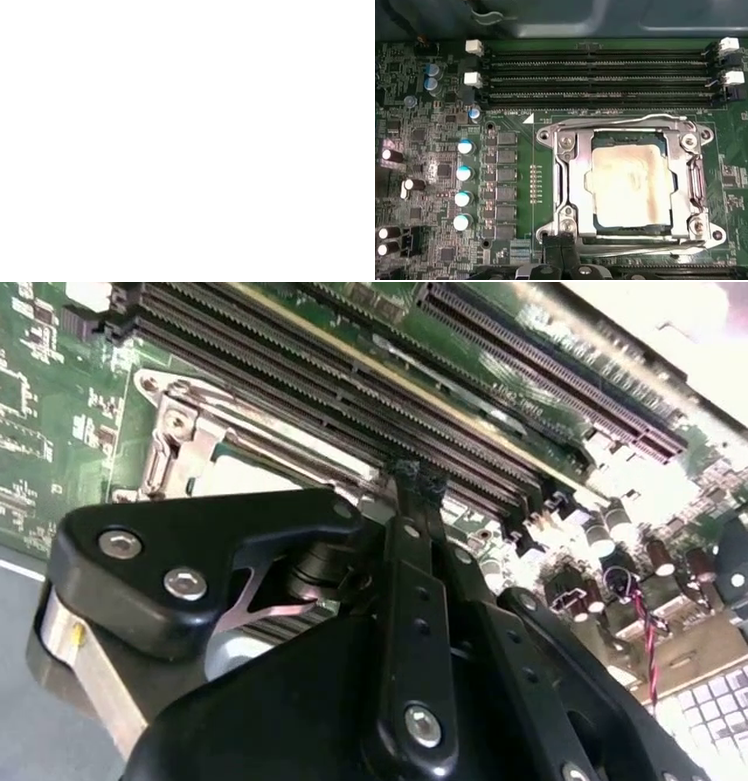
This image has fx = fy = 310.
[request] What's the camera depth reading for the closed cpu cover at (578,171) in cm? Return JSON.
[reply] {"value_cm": 17.2}
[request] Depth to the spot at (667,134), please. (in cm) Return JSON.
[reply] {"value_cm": 18.0}
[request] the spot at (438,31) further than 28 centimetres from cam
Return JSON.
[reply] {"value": false}
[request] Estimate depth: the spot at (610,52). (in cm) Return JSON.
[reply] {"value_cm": 19.0}
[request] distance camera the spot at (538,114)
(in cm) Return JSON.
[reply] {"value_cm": 18.4}
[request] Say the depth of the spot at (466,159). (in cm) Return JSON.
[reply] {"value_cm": 17.7}
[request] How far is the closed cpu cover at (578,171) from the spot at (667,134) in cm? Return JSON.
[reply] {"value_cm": 5.5}
